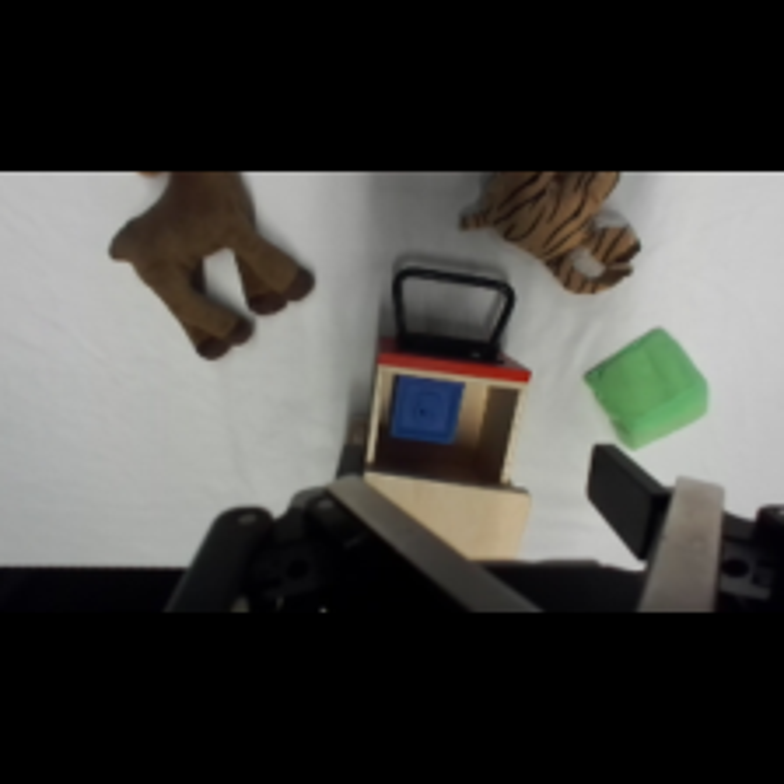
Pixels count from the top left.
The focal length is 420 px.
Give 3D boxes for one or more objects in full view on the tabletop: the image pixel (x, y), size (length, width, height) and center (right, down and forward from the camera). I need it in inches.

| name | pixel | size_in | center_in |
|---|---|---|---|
| brown plush toy | [201, 215] | [4.9, 4.6, 1.9] | [-5.8, -4.2, 13.9] |
| green cube | [649, 390] | [3.4, 3.3, 1.8] | [9.4, 0.0, 15.6] |

